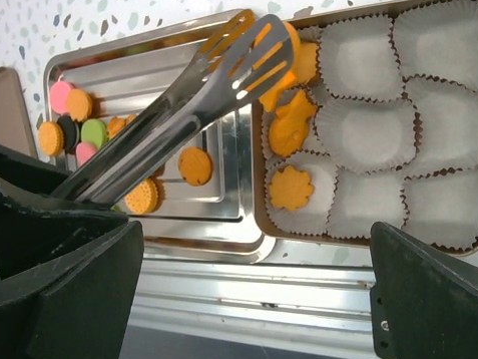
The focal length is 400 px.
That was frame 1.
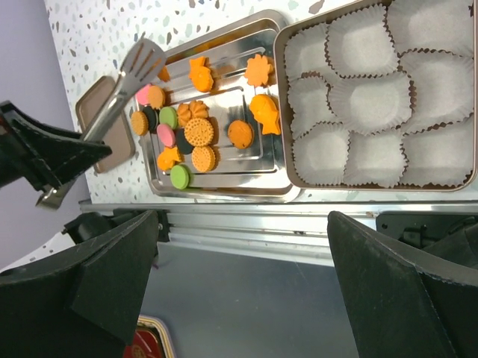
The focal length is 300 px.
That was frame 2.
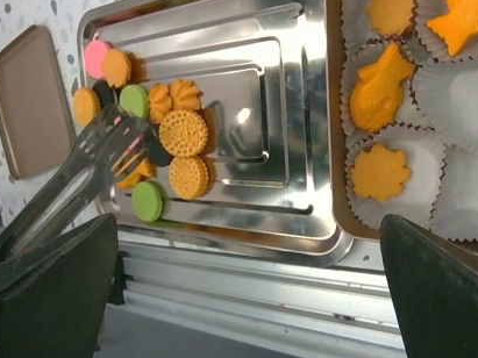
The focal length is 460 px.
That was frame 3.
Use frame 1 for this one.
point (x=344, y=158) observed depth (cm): 34
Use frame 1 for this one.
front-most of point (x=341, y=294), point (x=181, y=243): point (x=341, y=294)
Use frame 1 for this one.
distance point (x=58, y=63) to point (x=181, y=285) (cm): 34
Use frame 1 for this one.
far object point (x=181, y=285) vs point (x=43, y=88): point (x=43, y=88)
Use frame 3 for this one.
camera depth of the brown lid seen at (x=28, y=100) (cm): 66
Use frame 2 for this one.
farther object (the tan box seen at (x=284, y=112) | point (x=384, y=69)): tan box seen at (x=284, y=112)
